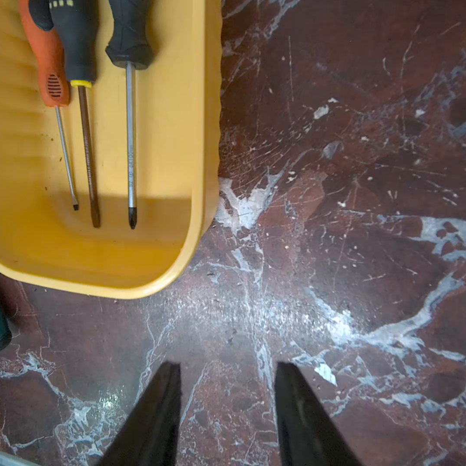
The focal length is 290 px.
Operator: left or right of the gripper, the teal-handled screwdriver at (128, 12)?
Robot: Looks like left.
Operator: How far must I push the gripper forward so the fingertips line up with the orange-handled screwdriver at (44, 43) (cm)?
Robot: Still 16.1 cm.
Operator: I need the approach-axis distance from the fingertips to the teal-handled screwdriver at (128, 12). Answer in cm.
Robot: About 13.9 cm along the axis.
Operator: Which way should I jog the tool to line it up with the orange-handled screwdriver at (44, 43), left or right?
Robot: Left, that's it.
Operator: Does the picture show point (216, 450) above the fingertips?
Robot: No.
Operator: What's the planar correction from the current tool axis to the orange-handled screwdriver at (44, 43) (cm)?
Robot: Go 12.5 cm left and 9.1 cm up.
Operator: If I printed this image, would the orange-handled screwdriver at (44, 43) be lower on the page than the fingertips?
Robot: No.
